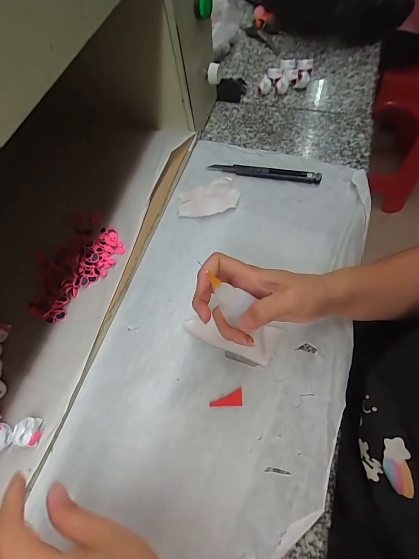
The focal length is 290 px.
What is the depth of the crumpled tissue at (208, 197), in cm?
39.4
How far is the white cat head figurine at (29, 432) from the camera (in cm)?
27.9
